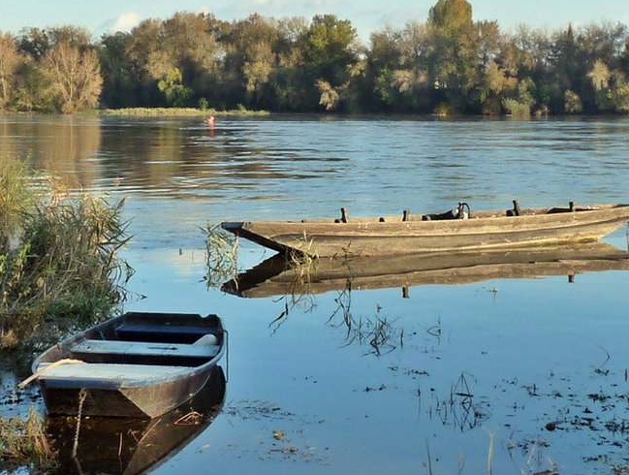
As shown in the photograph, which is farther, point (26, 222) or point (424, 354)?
point (26, 222)

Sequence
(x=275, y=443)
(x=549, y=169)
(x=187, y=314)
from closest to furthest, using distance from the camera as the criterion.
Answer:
(x=275, y=443) → (x=187, y=314) → (x=549, y=169)

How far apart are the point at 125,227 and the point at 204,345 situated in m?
10.0

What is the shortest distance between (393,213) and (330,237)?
721 cm

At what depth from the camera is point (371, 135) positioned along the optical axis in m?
58.6

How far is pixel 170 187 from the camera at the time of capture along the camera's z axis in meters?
29.6

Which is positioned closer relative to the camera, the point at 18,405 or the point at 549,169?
the point at 18,405

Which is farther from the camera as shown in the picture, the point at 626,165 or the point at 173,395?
the point at 626,165

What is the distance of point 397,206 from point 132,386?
1759 cm

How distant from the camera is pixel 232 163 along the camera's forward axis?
127 feet

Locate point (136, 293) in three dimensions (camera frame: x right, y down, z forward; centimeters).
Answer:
(-262, 82, 1522)

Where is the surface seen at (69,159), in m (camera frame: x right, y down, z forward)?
(-9.15, -2.91, 38.44)

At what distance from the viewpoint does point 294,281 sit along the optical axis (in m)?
16.5

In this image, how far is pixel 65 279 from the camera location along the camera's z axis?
1237 cm

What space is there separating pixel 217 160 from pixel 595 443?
107 ft

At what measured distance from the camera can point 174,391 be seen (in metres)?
8.97

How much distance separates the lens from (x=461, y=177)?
110 ft

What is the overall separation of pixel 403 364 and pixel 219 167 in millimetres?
26218

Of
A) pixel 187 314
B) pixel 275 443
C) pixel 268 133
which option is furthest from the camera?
pixel 268 133

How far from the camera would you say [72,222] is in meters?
14.1

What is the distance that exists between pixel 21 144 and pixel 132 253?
2856 centimetres

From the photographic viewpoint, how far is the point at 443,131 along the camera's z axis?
62149 millimetres

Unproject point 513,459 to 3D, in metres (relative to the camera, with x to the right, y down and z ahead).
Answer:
(1.58, 1.76, 8.36)
